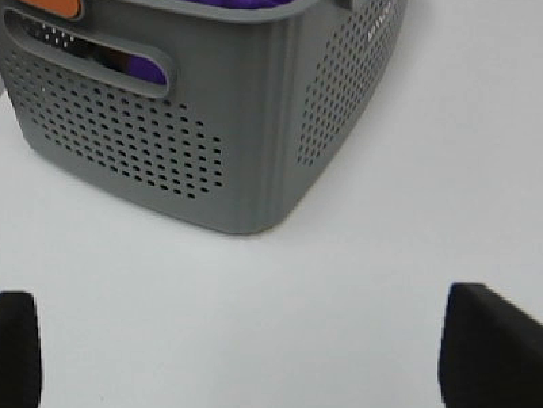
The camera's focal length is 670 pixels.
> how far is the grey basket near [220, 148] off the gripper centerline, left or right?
left 0.7 cm
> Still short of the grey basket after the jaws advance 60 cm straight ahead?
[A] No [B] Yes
A
